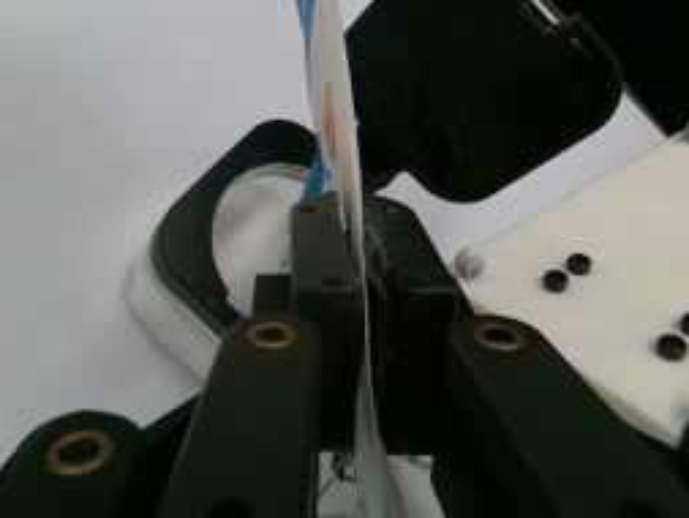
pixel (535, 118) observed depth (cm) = 18.4
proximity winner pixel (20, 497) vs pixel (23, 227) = pixel (20, 497)
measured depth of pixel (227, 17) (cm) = 30.0
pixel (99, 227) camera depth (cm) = 24.3
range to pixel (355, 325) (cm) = 8.6
